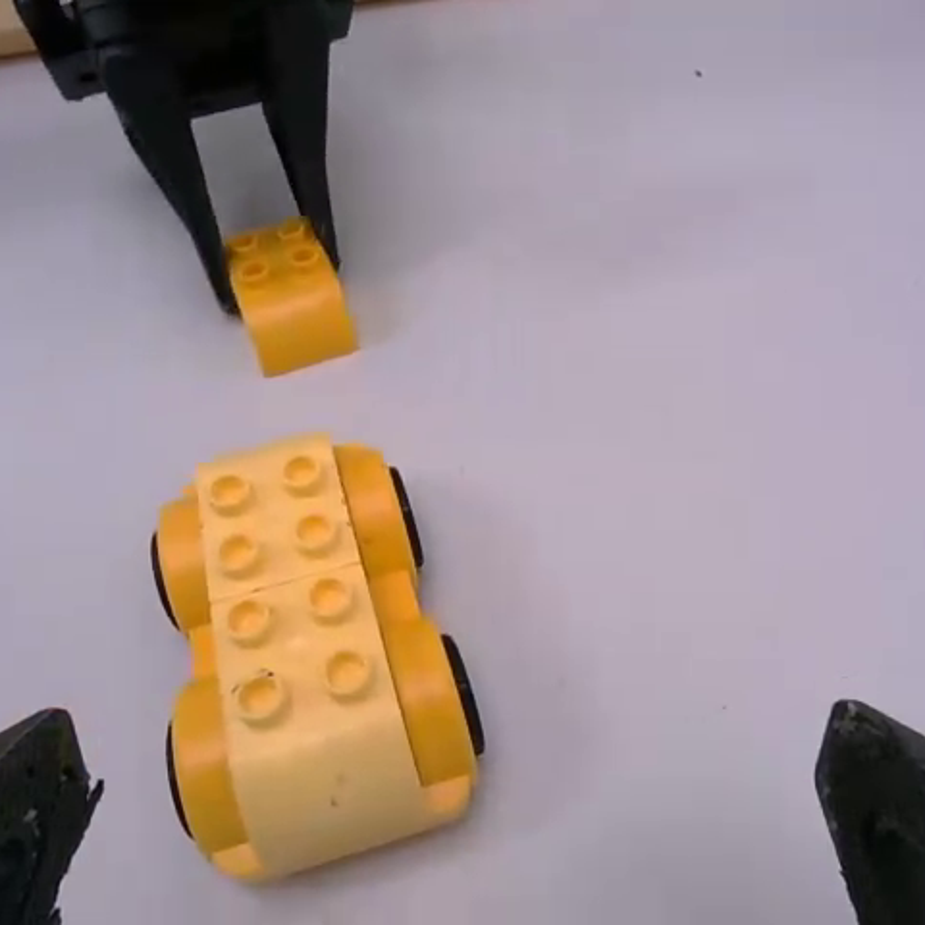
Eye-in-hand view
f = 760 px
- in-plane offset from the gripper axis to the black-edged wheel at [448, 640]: left 0.001 metres, down 0.030 metres
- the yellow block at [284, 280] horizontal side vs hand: left
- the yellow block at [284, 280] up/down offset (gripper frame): up 0.023 metres
